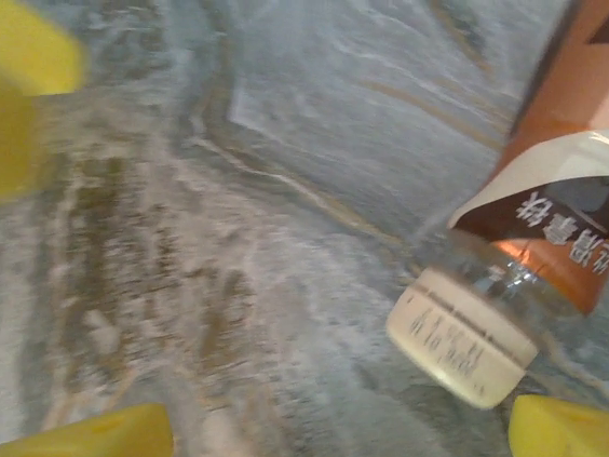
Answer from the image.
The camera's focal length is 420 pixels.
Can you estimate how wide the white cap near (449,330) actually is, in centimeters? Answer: About 2.0 cm.
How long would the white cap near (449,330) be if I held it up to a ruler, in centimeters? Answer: About 3.2 cm.
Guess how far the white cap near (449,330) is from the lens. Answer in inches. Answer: About 3.6 in.
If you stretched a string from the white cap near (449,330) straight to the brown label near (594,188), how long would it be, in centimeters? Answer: About 4.1 cm.
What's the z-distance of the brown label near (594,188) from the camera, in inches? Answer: About 3.3 in.
